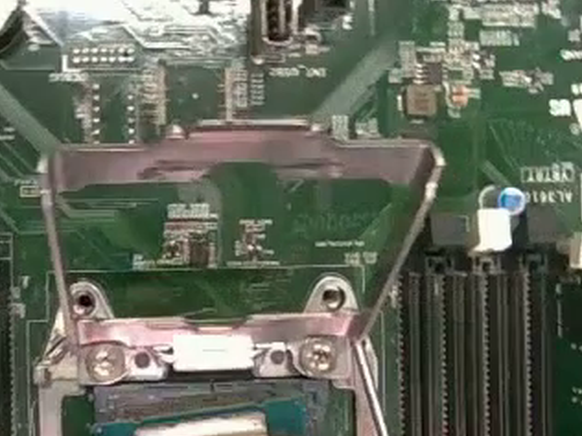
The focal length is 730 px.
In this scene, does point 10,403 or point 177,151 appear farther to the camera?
point 10,403

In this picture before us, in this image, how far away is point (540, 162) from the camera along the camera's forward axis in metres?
0.18

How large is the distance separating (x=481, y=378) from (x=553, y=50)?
0.08m

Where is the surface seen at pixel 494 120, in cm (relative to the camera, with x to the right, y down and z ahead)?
(4.6, -2.3, 17.9)

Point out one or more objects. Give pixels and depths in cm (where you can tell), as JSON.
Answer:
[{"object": "bracket", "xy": [238, 149]}, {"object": "open socket", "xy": [192, 411], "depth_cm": 15.8}]

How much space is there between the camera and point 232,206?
6.52 inches

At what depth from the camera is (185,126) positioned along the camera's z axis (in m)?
0.16

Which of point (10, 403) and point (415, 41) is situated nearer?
point (10, 403)

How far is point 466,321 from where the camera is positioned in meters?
0.17

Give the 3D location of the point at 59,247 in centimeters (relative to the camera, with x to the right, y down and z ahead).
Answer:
(-5.0, 0.6, 15.2)

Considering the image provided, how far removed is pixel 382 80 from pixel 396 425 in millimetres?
79

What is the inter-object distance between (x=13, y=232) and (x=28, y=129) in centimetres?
2.3

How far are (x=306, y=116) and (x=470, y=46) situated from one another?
4.2cm

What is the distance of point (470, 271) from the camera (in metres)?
0.17

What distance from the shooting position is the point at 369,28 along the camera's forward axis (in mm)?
174

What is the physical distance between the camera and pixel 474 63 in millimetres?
179

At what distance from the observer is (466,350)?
0.567 ft

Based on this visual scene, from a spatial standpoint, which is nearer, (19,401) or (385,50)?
(19,401)
